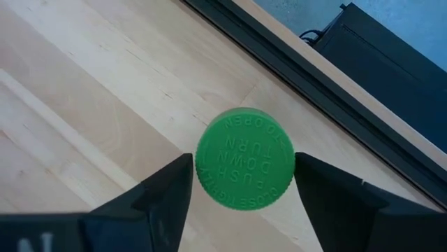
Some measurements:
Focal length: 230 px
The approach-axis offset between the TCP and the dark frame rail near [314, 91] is 2.9 in.
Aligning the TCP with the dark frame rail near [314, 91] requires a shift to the right.
